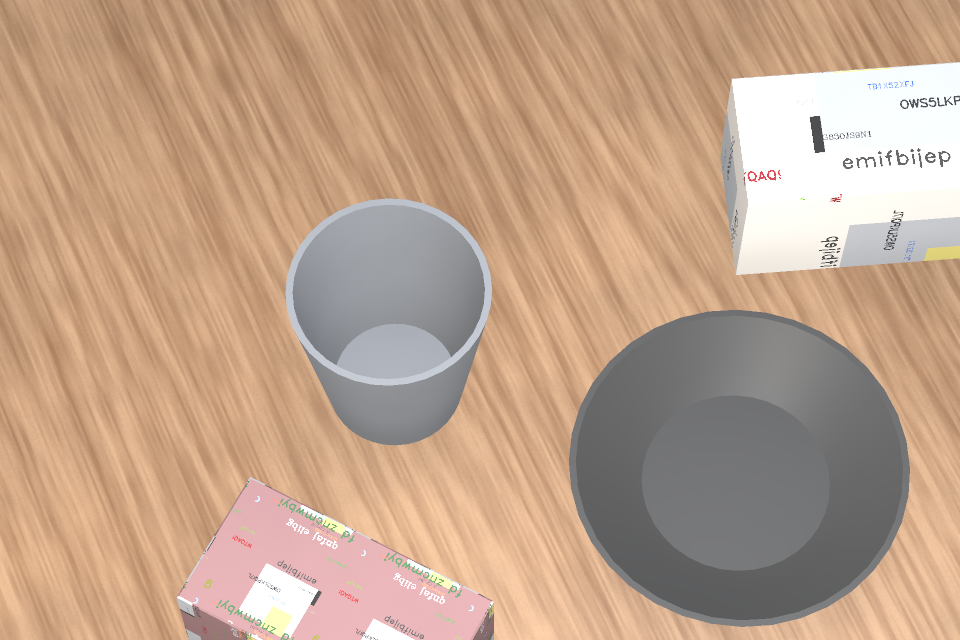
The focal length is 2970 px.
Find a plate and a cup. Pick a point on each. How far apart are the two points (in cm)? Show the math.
Plate: pixel (739, 468), depth ~ 131.7 cm
Cup: pixel (390, 315), depth ~ 134.1 cm
Gap across the image ~ 17.0 cm
Depth gap = 134.1 - 131.7 = 2.4 cm
Distance = sqrt(gap across the image**2 + depth gap**2) = sqrt(17.0**2 + 2.4**2) = 17.2 cm
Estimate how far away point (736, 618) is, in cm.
126.7
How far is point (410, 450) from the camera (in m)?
1.326
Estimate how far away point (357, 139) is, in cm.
139.1
